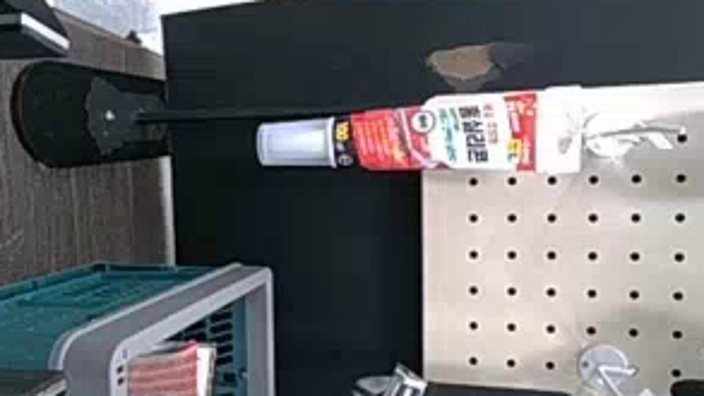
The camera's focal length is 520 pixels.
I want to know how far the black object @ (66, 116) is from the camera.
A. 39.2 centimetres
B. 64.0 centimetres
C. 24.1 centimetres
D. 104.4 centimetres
A

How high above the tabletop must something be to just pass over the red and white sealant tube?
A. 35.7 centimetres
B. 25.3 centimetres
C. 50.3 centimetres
A

